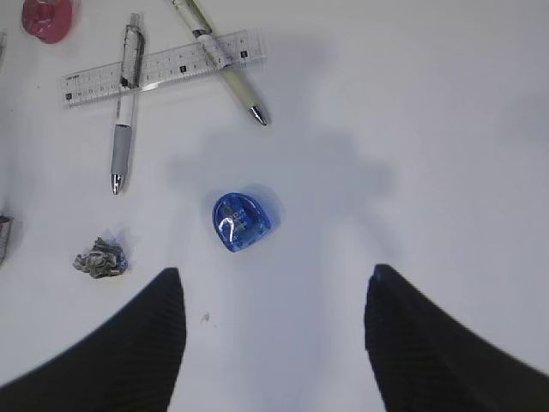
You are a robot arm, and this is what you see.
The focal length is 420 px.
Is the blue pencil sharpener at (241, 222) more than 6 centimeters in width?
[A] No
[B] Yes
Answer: A
